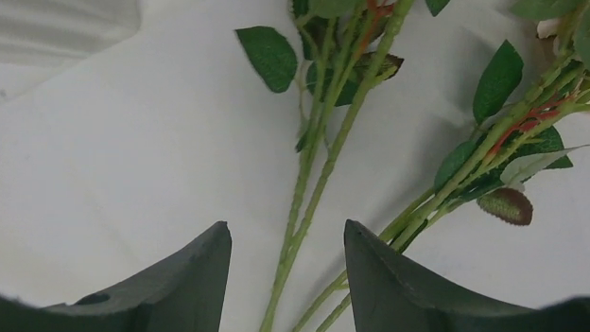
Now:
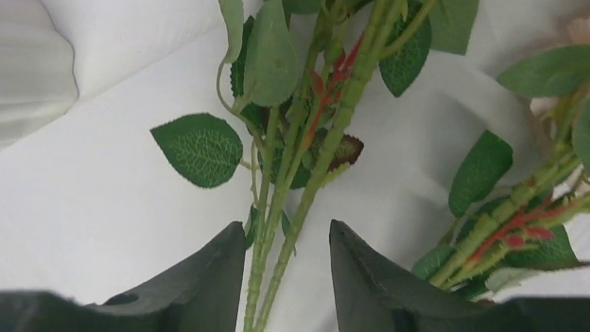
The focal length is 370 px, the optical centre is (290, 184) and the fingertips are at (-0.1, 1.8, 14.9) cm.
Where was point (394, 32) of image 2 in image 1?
out of view
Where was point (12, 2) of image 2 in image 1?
out of view
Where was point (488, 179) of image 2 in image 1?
[502, 90]
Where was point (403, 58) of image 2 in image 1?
out of view
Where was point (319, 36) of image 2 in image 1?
out of view
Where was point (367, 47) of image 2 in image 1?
out of view
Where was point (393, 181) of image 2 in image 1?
[420, 105]
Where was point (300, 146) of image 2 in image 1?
[351, 58]
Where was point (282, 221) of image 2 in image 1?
[326, 137]
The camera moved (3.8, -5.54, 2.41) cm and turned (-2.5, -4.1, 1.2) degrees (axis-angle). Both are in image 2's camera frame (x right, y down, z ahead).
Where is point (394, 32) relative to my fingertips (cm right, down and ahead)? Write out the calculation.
Same point in image 1: out of view, so can't triangulate
Depth by eye: about 14.0 cm
Right of the camera = (x - centre x) * depth / focal length = (394 - 290) * 14.0 / 370 = 3.9 cm
Down from the camera = (y - centre y) * depth / focal length = (32 - 184) * 14.0 / 370 = -5.8 cm
From the fingertips = (right, down, depth) - fingertips = (3.9, -5.8, 14.0) - (-0.1, 1.8, 14.9) = (4.0, -7.6, -0.9) cm
If I closed now, would that point be between the fingertips? no
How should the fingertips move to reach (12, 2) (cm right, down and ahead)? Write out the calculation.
Same point in image 1: out of view, so can't triangulate
Depth by eye: about 16.6 cm
Right of the camera: about -12.6 cm
Down from the camera: about -8.3 cm
From the fingertips = (right, down, depth) - fingertips = (-12.6, -8.3, 16.6) - (-0.1, 1.8, 14.9) = (-12.5, -10.1, 1.7) cm
If I closed now, would that point be between the fingertips? no
